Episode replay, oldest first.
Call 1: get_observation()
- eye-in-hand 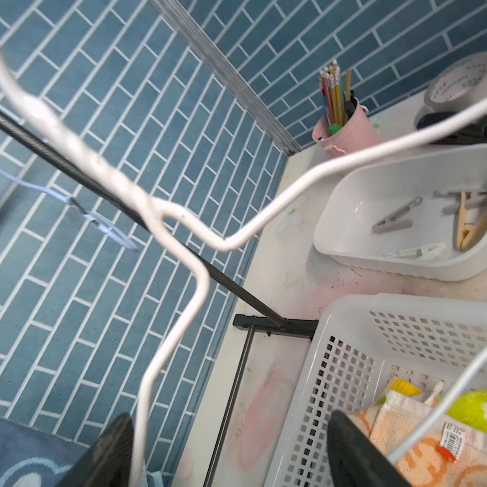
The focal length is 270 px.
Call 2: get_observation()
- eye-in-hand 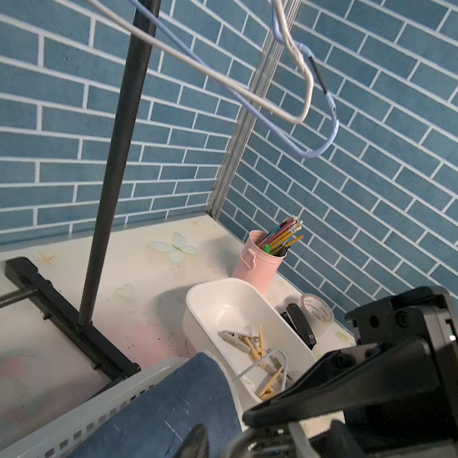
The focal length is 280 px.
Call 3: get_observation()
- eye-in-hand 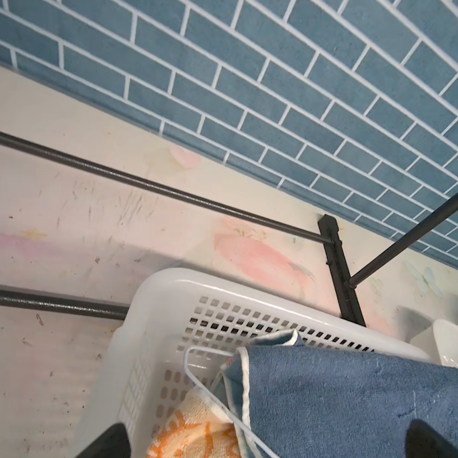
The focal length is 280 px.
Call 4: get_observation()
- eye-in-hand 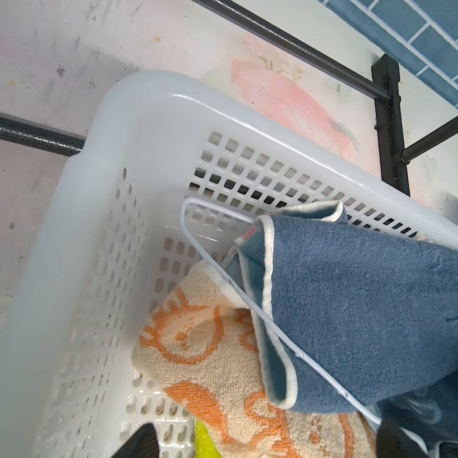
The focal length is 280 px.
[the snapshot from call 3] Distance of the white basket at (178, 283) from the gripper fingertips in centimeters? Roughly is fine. 15 cm
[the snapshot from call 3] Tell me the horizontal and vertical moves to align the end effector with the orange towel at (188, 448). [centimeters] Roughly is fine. left by 6 cm and down by 12 cm
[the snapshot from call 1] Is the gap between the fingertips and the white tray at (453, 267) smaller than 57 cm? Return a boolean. true
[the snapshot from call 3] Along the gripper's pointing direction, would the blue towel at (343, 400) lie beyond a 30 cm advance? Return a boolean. false
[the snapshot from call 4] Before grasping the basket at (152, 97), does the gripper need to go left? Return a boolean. true
